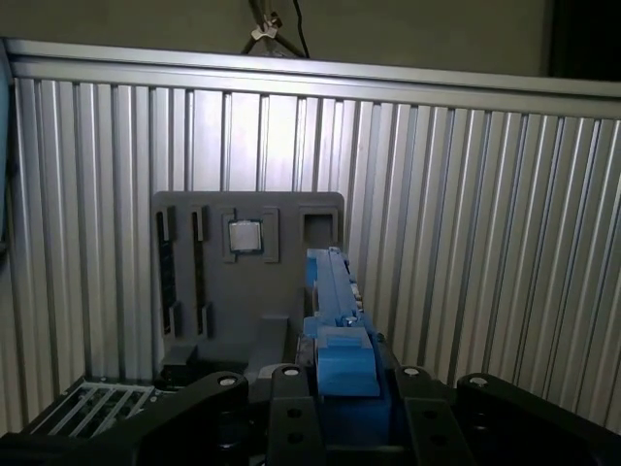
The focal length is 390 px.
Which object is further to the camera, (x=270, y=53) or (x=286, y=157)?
(x=270, y=53)

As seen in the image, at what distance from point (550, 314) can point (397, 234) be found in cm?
20.7

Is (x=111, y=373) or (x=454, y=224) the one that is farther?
(x=111, y=373)

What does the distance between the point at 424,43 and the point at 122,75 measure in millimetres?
955

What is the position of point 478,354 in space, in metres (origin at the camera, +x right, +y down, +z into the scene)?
(0.199, 0.139, 0.453)

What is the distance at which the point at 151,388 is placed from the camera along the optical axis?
0.443 meters

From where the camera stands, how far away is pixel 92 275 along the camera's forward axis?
43.2cm

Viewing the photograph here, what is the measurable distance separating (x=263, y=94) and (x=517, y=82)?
263 millimetres

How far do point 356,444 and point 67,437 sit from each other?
338mm

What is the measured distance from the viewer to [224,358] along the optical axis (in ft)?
1.440

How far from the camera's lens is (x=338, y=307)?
0.166 m

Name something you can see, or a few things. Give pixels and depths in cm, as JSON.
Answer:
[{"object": "disk", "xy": [331, 290], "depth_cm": 18.6}]

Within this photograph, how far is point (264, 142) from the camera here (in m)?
0.404

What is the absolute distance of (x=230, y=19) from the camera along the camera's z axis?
3.545 feet

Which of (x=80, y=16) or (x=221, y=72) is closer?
(x=221, y=72)

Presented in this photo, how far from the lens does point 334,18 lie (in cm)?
106.7

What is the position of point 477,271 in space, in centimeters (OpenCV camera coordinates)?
(18.9, 3.8, 43.3)

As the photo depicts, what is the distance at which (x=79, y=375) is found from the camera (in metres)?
0.456
